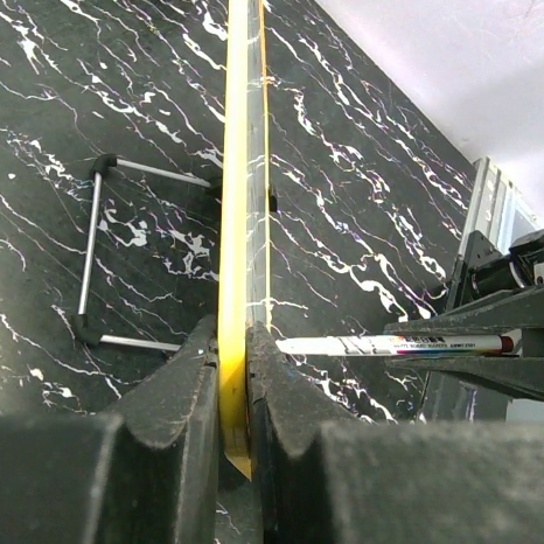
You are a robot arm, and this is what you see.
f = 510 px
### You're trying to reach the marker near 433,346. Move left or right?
right

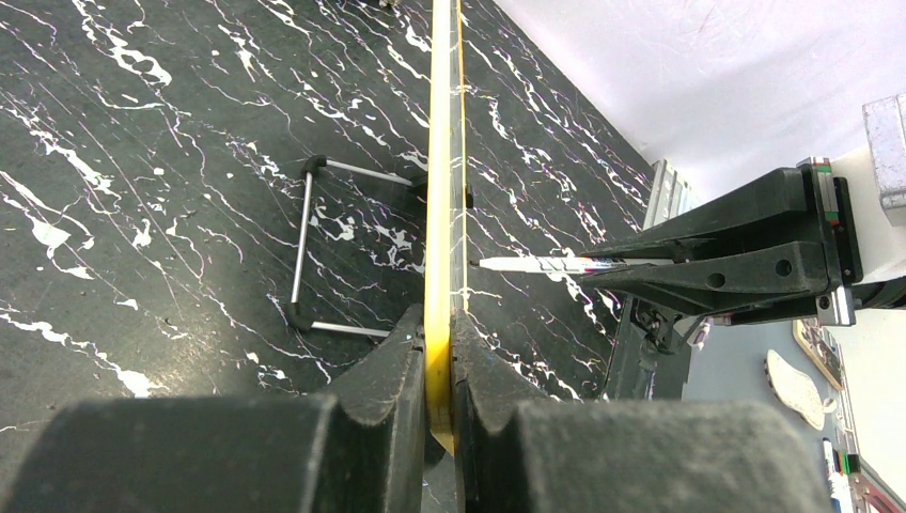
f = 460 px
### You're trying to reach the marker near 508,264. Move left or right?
right

